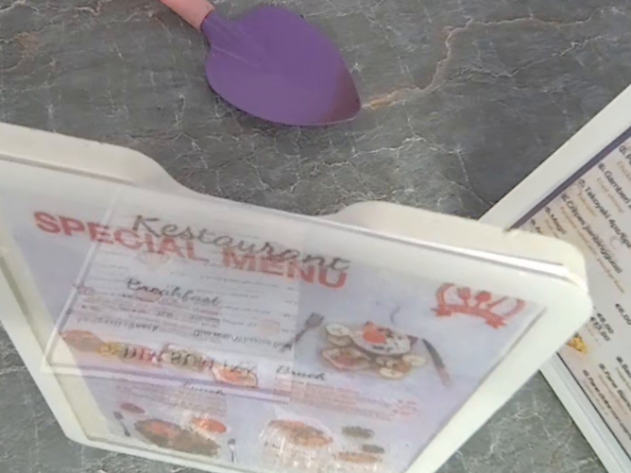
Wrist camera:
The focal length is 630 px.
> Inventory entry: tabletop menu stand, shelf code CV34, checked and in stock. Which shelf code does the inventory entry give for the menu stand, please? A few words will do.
Shelf code CV34
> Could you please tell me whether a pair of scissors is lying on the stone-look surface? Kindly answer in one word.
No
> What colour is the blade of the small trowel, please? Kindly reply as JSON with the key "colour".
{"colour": "purple"}
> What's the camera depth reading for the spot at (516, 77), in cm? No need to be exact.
~41 cm
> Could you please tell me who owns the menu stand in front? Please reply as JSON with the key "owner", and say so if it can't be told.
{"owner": "cannot tell from the photo"}
